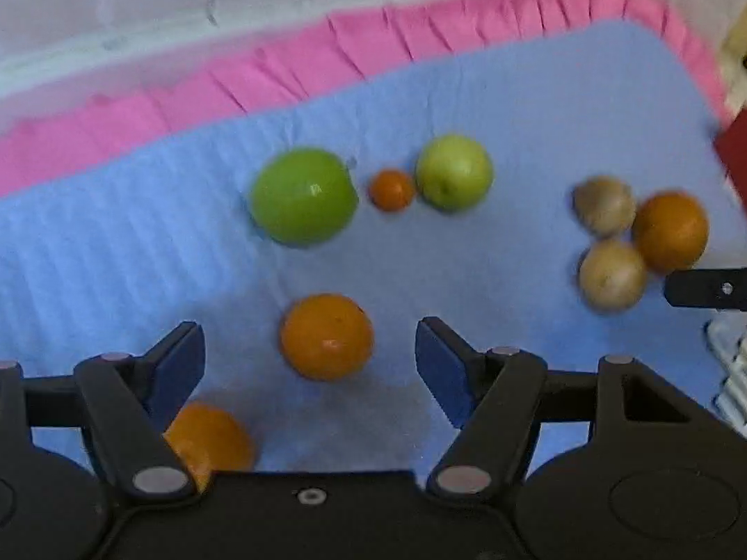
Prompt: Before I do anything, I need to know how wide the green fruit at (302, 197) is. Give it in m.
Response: About 0.052 m

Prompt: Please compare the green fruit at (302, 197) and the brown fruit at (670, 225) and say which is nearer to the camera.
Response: The green fruit

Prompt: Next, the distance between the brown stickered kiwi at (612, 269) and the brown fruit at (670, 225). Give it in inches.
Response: About 3.0 in

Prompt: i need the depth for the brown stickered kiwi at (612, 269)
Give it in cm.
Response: About 26.5 cm

